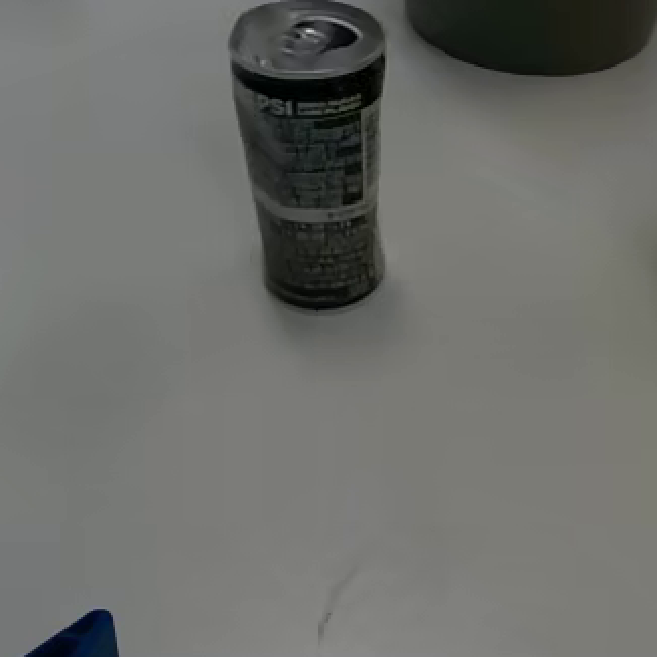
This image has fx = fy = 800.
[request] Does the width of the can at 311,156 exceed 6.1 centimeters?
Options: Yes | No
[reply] No
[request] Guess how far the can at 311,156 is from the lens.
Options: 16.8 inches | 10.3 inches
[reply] 10.3 inches
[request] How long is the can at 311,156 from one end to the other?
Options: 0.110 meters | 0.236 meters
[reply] 0.110 meters
